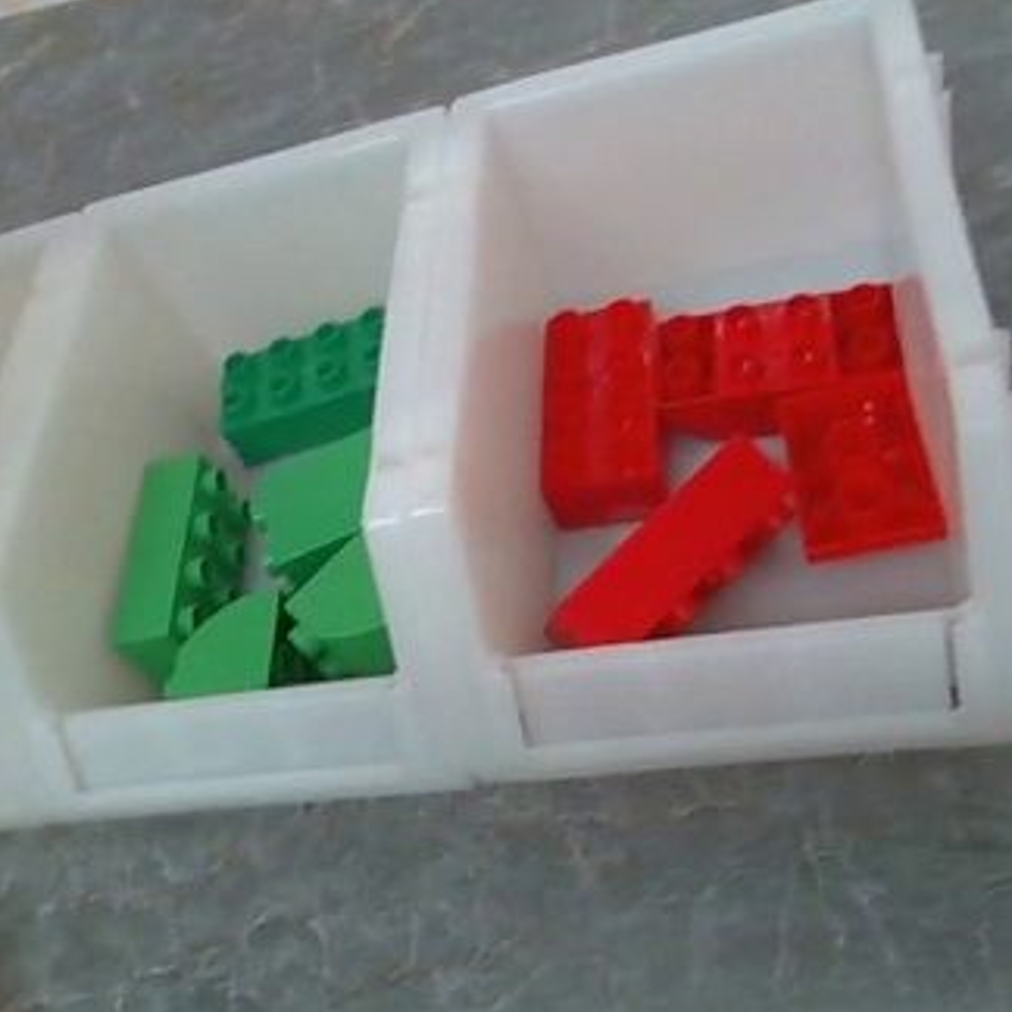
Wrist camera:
If this photo were printed on clear film and viewed from the front, would the green brick at (188, 526) be on the left or right of the red rectangular plastic brick at (654, 582)? -> left
If the red rectangular plastic brick at (654, 582) is towed to the right on screen, is it being pulled toward the green brick at (188, 526)? -> no
